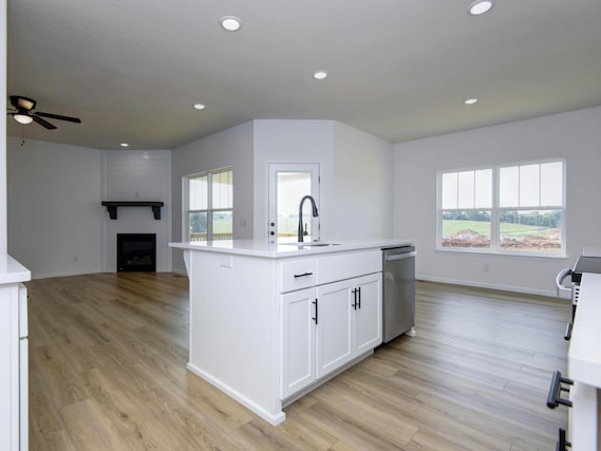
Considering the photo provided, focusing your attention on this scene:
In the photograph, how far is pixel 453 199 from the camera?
18.9ft

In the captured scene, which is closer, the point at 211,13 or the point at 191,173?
the point at 211,13

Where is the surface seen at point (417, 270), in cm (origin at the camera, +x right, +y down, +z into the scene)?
(225, 88, 610)

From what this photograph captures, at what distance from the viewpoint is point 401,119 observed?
4.88 meters

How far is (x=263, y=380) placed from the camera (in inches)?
69.5

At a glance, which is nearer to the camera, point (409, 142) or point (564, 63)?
point (564, 63)

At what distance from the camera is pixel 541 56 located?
3040 mm

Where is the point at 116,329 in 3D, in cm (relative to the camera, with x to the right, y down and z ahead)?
(-190, 106, 309)

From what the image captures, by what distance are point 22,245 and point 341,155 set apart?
6.14 m

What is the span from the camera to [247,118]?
4698 millimetres

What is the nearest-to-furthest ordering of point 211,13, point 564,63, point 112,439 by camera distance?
point 112,439 < point 211,13 < point 564,63

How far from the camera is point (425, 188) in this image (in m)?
6.02

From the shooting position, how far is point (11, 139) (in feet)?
17.7

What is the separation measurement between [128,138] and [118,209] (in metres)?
1.74

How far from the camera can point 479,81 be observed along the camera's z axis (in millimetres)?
3560

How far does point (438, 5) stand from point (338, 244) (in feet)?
6.18

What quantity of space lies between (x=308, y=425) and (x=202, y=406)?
653mm

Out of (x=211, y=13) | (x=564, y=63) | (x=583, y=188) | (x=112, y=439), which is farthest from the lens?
(x=583, y=188)

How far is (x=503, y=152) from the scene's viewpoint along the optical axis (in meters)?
5.17

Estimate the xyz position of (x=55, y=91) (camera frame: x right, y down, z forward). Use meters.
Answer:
(-2.93, -1.60, 3.55)

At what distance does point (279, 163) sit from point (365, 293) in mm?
2913

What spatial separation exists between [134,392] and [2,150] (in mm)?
1728

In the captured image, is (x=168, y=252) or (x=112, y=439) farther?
(x=168, y=252)
